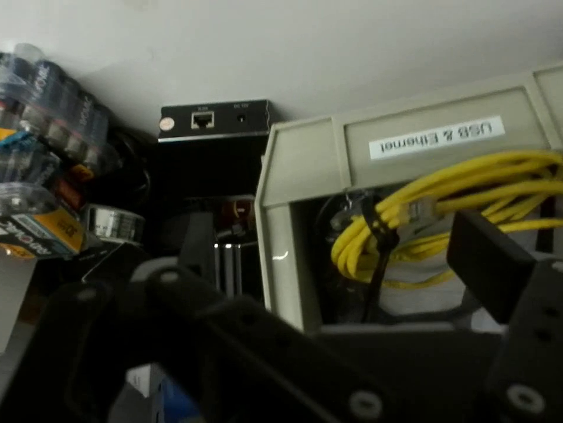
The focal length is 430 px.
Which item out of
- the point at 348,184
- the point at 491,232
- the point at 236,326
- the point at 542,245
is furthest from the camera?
the point at 542,245

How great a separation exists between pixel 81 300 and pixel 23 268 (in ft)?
0.943

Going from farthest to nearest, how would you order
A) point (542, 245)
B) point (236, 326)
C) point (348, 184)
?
1. point (542, 245)
2. point (348, 184)
3. point (236, 326)

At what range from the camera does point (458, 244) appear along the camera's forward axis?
0.157 m

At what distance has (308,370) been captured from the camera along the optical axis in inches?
2.87

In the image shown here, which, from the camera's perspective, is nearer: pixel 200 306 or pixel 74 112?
pixel 200 306

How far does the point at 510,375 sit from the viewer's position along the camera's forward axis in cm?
7.3

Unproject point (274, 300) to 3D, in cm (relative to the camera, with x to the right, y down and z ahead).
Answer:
(-0.4, 5.3, 25.6)

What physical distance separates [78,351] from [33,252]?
0.261 meters

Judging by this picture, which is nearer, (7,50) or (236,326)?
(236,326)

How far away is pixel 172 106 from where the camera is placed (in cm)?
31.6

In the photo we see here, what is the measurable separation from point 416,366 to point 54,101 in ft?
0.877

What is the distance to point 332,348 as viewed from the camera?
80 mm

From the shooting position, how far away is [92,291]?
101 millimetres

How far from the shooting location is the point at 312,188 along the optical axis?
0.262 metres

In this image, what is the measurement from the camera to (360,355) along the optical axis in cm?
8.3

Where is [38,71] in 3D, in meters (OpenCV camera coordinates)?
(-0.151, -0.087, 0.262)

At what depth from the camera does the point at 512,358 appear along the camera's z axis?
0.077m

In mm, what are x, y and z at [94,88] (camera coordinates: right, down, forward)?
(-130, -85, 295)

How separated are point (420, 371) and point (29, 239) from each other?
286mm

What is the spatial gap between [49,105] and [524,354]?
10.94 inches

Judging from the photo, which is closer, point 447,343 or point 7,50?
point 447,343
